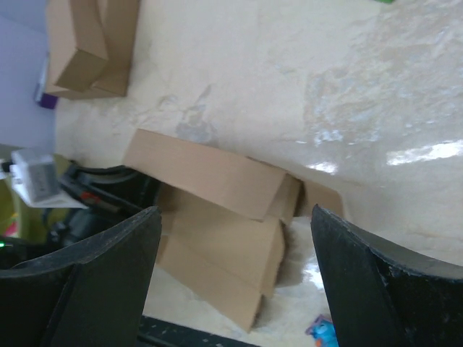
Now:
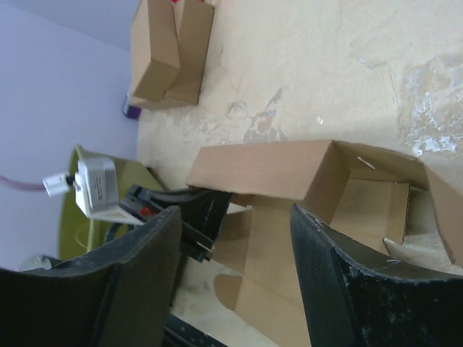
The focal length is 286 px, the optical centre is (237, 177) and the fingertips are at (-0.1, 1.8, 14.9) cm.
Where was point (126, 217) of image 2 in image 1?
[67, 202]
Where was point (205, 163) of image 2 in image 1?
[140, 147]
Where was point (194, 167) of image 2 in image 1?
[128, 151]
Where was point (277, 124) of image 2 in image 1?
[207, 118]
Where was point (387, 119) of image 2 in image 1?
[296, 115]
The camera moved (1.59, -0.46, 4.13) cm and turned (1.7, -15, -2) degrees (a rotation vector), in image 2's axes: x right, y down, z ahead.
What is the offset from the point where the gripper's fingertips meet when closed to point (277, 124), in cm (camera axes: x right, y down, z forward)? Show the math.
Match in image 1: (207, 118)
Lens distortion: small
With the camera's turn undone = (207, 118) rotated by (-1.7, 15, 2) degrees = (284, 127)
Shift in x = 284 - 277 = 7 px, too small to triangulate
Estimated depth ≈ 36.0 cm
Right of the camera = (x - centre x) * depth / focal length = (277 - 237) * 36.0 / 286 = 5.0 cm
Down from the camera = (y - centre y) * depth / focal length = (124 - 177) * 36.0 / 286 = -6.7 cm
Offset = (right, down, depth) - fingertips = (5.0, -6.7, 36.0) - (-0.1, 1.8, 14.9) = (5.1, -8.5, 21.1) cm
Between the fingers? no
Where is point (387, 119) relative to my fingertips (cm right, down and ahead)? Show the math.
Match in image 1: (296, 115)
Lens distortion: small
With the camera's turn undone = (296, 115) rotated by (-1.7, 15, 2) degrees = (382, 122)
Shift in x = 382 - 387 = -5 px, too small to triangulate
Estimated depth ≈ 24.8 cm
Right of the camera ≈ 13.2 cm
Down from the camera ≈ -5.1 cm
Offset = (right, down, depth) - fingertips = (13.2, -5.1, 24.8) - (-0.1, 1.8, 14.9) = (13.3, -6.9, 9.9) cm
Between the fingers? no
